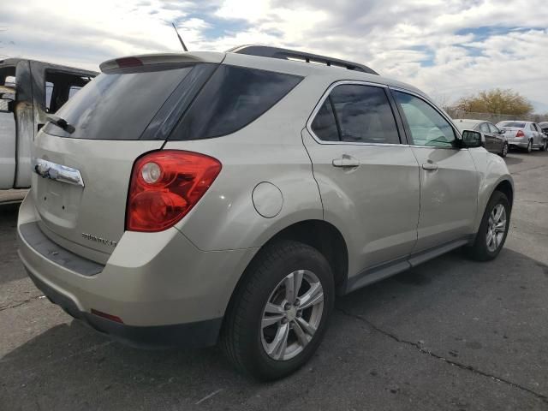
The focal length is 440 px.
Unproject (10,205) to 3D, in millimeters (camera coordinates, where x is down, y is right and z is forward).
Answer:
(6, -3692, 6219)

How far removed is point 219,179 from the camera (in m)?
2.05

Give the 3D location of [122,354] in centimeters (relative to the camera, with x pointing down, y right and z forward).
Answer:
(92, -94, 273)

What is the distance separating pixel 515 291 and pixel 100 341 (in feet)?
11.2

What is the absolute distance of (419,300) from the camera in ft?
12.0

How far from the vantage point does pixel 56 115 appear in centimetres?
276

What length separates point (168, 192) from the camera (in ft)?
6.48

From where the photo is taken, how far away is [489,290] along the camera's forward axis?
393 centimetres

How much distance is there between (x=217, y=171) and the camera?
2053mm

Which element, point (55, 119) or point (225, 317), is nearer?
point (225, 317)

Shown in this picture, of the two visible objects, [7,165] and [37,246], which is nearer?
[37,246]

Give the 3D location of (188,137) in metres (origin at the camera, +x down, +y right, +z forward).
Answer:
(-0.32, -0.40, 2.08)

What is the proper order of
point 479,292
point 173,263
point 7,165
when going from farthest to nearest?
point 7,165 → point 479,292 → point 173,263

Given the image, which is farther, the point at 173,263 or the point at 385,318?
the point at 385,318

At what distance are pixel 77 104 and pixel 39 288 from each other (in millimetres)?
1094

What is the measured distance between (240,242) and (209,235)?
0.53 feet

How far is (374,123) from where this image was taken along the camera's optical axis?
3104 millimetres

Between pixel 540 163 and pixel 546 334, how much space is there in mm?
15446

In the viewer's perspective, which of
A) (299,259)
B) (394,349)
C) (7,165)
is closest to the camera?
(299,259)

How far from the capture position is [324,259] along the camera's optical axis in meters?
2.60

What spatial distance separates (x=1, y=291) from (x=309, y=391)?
2633mm

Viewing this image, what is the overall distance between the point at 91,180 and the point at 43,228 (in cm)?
65

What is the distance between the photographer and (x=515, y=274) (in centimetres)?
436
